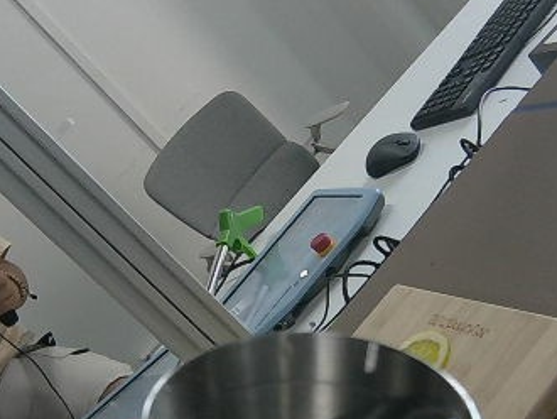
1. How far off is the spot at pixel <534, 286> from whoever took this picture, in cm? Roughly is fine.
Approximately 59 cm.
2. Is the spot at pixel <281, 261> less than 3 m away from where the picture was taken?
Yes.
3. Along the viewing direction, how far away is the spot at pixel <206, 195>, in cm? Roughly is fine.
Approximately 229 cm.
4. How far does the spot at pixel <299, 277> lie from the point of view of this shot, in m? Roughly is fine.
Approximately 1.12 m.
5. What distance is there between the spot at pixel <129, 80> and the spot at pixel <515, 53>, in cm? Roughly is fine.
Approximately 168 cm.
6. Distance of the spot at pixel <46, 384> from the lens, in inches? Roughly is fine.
Approximately 60 in.
